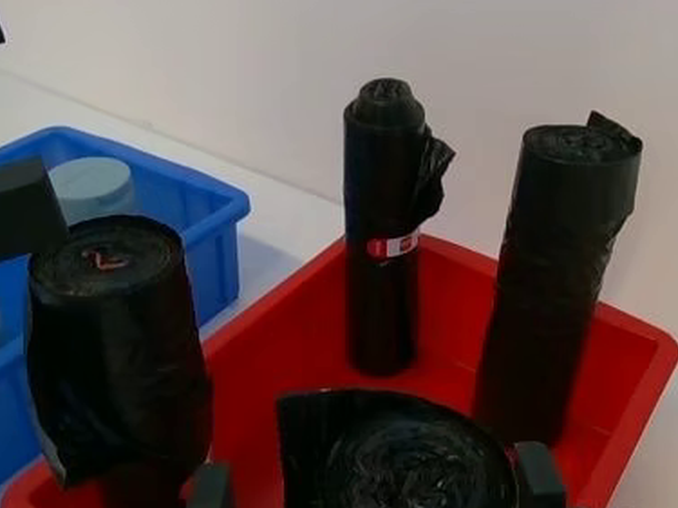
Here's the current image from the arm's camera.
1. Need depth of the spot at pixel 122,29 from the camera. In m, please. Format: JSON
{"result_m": 0.611}
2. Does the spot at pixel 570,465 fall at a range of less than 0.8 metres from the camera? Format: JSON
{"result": true}
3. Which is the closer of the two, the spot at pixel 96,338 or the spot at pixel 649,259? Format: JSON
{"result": "spot at pixel 96,338"}
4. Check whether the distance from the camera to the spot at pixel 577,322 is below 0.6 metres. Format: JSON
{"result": true}
